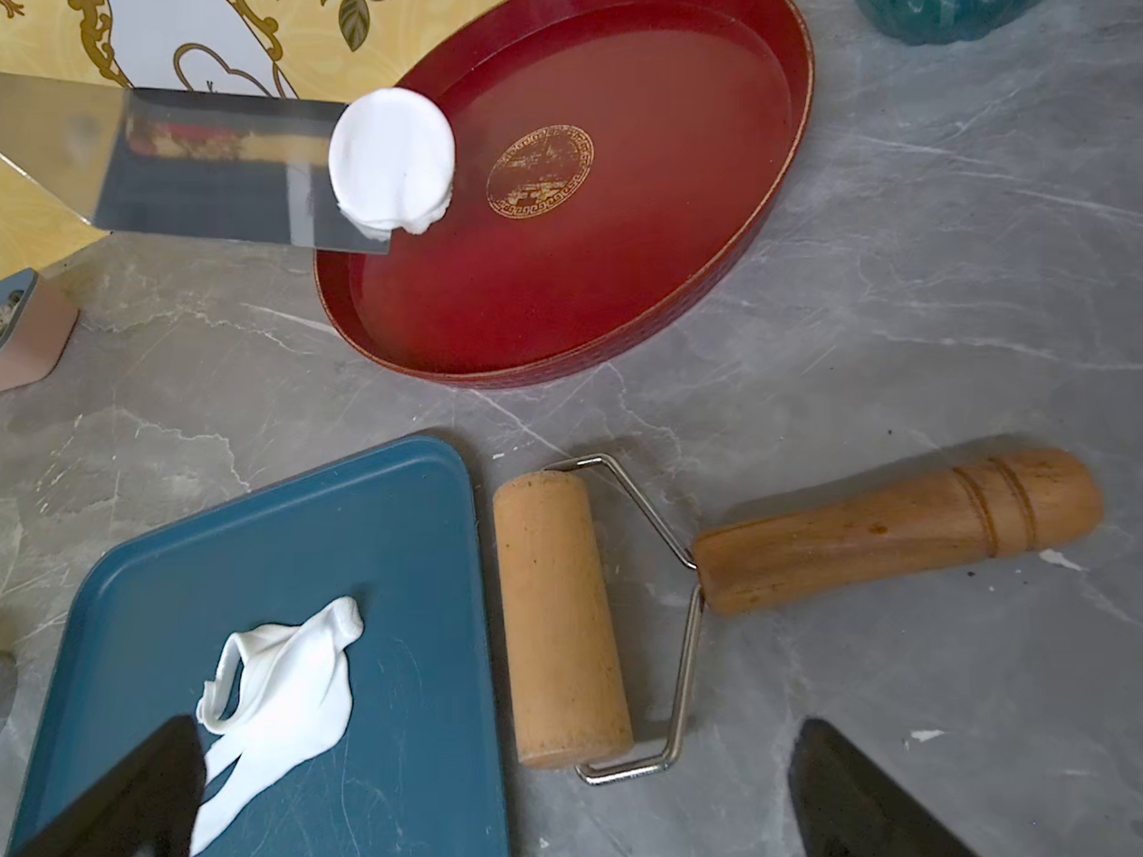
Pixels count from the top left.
Between the blue tray at (x=367, y=849) and the round red tray at (x=620, y=91), the one that lies farther from the camera is the round red tray.
Between the small white dumpling wrapper at (x=390, y=147) and the wooden roller at (x=1019, y=502), the one that lies farther from the camera is the small white dumpling wrapper.
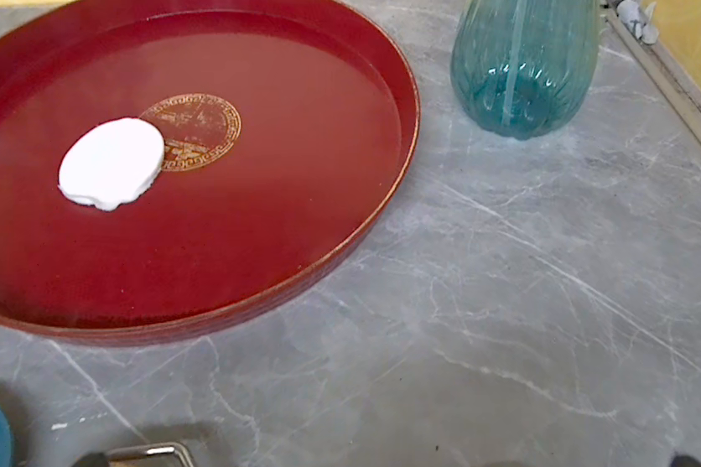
Between the small white dumpling wrapper at (x=112, y=161) and the round red tray at (x=269, y=80), the one that lies farther from the camera is the round red tray.
